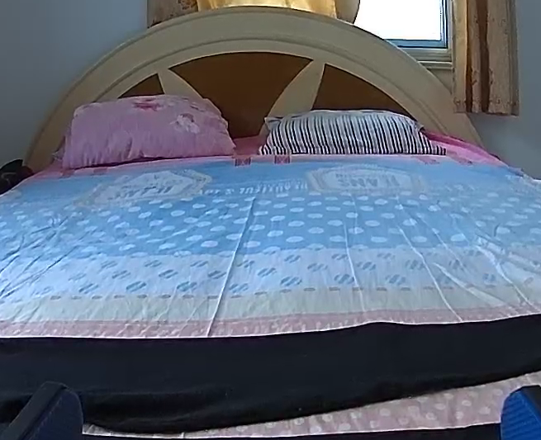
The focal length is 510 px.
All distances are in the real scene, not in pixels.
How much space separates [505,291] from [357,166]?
2.904ft

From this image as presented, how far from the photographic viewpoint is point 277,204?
1.091 meters

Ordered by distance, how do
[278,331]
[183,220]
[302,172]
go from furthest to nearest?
[302,172] > [183,220] > [278,331]

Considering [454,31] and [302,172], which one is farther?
[454,31]

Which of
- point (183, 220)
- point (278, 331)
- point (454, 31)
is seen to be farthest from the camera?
point (454, 31)

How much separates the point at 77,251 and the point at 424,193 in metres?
0.756

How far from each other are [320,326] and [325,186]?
2.253 ft

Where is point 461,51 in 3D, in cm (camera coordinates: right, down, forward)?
(78.4, -70.7, 192.3)

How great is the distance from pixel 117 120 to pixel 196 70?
487 millimetres

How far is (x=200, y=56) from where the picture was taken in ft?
6.488

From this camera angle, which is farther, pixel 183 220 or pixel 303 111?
pixel 303 111

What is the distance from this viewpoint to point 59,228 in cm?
100.2

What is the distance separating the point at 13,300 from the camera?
0.670m

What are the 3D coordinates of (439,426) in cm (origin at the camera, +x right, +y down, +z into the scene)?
(13.9, 17.0, 37.7)

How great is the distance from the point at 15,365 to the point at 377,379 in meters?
0.388

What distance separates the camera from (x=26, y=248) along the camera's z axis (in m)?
0.889

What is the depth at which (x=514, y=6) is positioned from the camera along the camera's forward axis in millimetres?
1865

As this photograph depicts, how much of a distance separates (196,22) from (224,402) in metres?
1.802

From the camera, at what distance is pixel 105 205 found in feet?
3.810

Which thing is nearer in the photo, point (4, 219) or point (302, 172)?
point (4, 219)

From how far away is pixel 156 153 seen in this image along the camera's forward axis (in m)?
1.618

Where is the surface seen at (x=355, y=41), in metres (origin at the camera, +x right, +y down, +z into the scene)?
(0.340, -0.725, 1.952)

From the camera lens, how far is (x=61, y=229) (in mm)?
987
